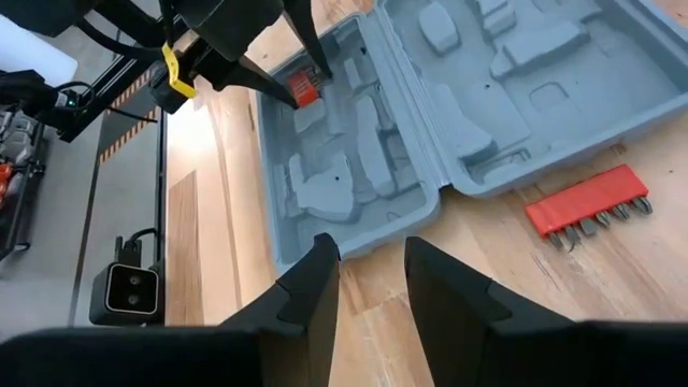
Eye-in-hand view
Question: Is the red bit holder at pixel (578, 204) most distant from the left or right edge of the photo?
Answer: left

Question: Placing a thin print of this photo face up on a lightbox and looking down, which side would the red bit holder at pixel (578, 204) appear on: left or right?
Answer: right

